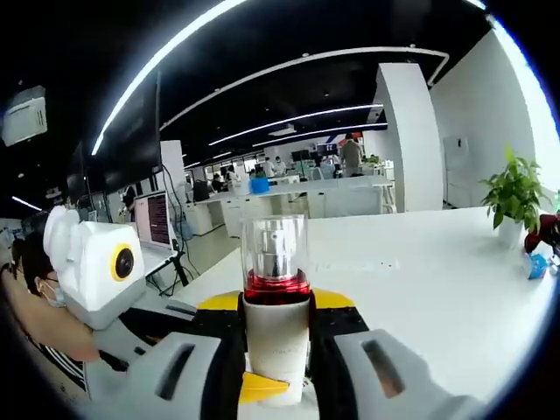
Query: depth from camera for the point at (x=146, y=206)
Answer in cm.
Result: 65.5
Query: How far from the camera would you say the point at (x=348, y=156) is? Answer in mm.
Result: 3596
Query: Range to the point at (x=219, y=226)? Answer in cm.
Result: 397.8
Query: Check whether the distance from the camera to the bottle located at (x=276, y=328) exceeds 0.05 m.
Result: yep
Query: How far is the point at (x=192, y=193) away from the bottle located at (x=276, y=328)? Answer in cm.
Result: 394.6
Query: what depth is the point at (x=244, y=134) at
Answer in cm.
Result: 505.1
